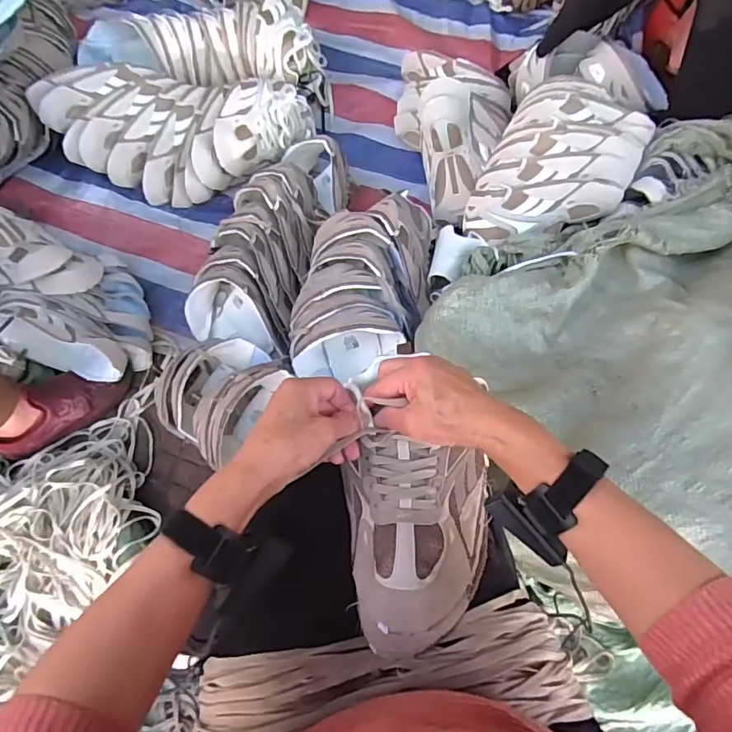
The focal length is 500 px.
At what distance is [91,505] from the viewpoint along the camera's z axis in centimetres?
75.6

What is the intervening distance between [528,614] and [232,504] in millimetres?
284

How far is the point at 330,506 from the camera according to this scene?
0.51 metres

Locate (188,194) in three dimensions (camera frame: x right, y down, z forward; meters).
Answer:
(-0.326, -0.315, 0.919)

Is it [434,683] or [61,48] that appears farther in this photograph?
[61,48]

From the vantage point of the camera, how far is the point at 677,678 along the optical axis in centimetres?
30.9

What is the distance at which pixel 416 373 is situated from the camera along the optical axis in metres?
0.41

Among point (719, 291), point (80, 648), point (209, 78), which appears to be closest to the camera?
point (80, 648)

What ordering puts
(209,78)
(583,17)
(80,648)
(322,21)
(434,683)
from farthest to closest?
(322,21)
(209,78)
(583,17)
(434,683)
(80,648)

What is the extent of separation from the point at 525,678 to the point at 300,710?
7.14 inches

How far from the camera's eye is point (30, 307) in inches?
30.04

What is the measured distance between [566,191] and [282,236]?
0.45 meters

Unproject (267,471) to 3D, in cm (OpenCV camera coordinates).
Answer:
(-7.3, 7.9, 37.4)

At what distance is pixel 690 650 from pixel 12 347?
96.2 cm

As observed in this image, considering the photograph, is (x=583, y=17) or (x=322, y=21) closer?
(x=583, y=17)

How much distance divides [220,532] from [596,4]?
0.97 m

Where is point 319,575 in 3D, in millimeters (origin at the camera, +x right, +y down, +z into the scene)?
(-46, 206, 492)

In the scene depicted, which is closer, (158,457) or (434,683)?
(434,683)

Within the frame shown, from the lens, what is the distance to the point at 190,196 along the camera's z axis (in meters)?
0.93

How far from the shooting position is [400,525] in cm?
42.3

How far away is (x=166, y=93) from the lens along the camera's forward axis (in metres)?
0.90

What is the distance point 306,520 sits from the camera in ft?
1.62

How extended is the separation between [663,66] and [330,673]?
3.963ft
